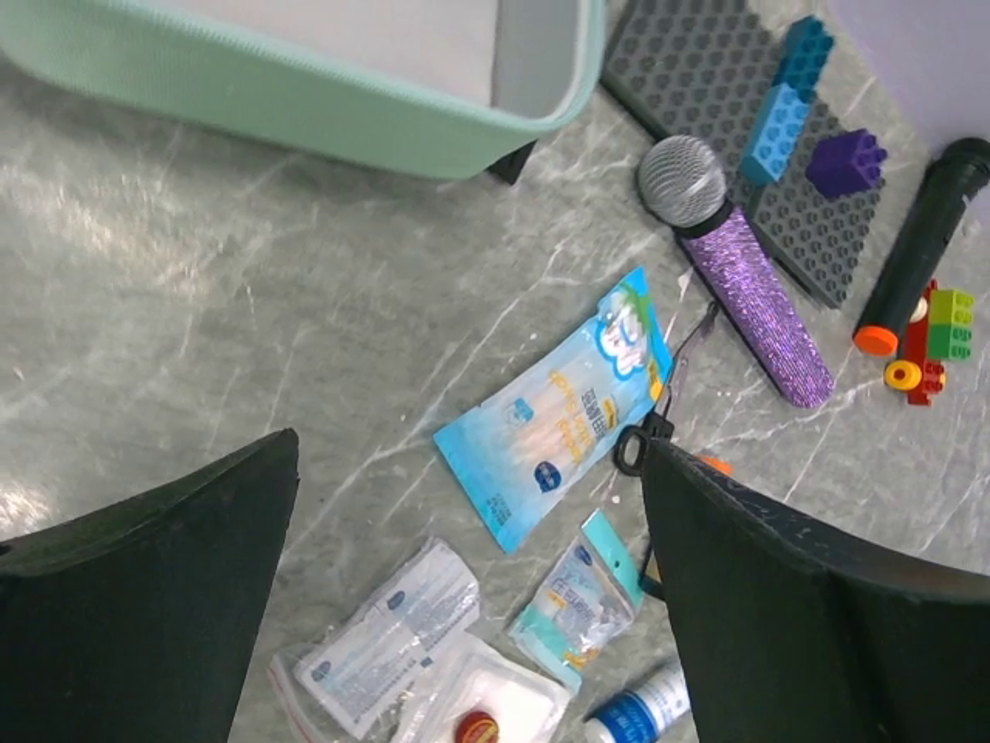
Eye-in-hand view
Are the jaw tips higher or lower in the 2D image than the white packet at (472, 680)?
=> Higher
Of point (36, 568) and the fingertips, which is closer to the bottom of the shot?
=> Point (36, 568)
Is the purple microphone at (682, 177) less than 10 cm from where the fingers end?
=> No
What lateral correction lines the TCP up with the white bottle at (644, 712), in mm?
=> Right: 106 mm
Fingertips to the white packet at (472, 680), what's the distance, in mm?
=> 245 mm
